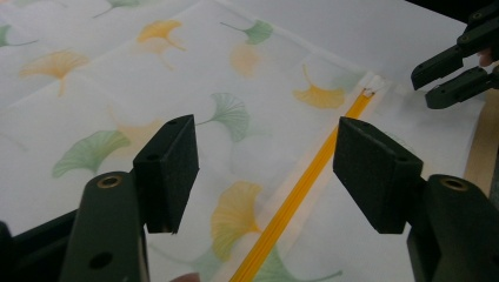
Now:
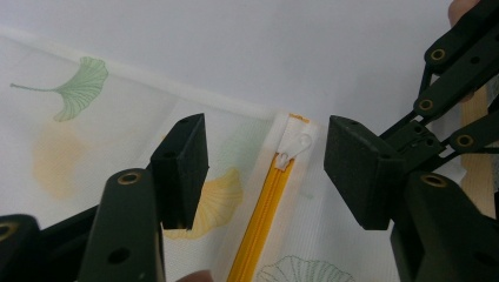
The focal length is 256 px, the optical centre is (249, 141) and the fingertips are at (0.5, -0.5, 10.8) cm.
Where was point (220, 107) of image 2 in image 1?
[333, 62]
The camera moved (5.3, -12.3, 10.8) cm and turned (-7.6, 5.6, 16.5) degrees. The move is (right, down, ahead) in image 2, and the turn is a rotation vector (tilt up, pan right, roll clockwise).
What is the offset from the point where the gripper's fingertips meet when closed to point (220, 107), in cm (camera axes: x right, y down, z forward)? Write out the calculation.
In image 1: (333, 62)
Lens distortion: small
With the camera's turn undone = (333, 62) rotated by (7.6, -5.6, -16.5) degrees = (279, 8)
Disparity in y = 8 − 107 = -99 px
Pixels from centre = 8 − 141 = -133 px
Depth = (focal length × move down − pixels from centre × move ahead) ÷ disparity = (256 × (-12.3) − (-133) × 10.8) ÷ (-99) = (-3148.8 − (-1436.4)) ÷ (-99) = -1712.4 ÷ (-99) = 17.3 cm
Right of the camera = (x − centre x) × depth ÷ focal length = (220 − 249) × 17.3 ÷ 256 = -2.0 cm
Down from the camera = (y − centre y) × depth ÷ focal length = (107 − 141) × 17.3 ÷ 256 = -2.3 cm
Offset = (right, down, depth) − fingertips = (-2.0, -2.3, 17.3) − (0.5, -0.5, 10.8) = (-2.5, -1.8, 6.5) cm
Is that point where the fingertips would close? no
